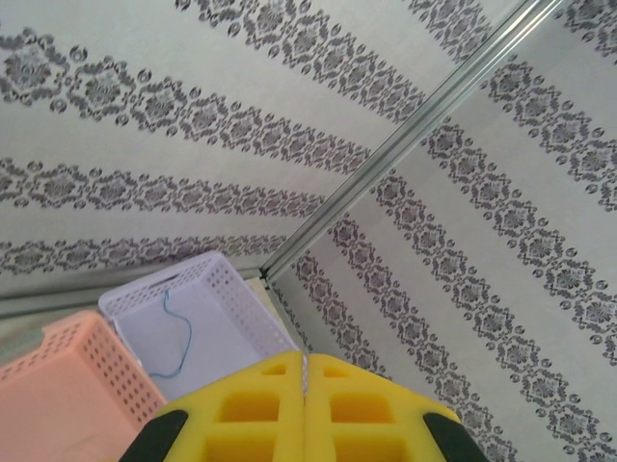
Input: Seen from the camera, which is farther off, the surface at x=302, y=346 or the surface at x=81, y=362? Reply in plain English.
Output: The surface at x=302, y=346 sits farther back.
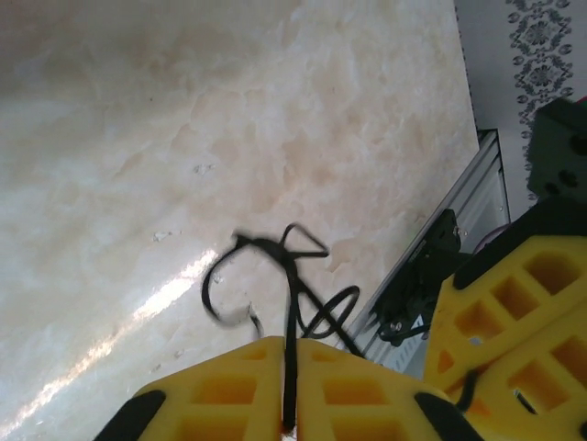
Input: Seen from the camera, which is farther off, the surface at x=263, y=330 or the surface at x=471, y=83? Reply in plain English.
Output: The surface at x=471, y=83 sits farther back.
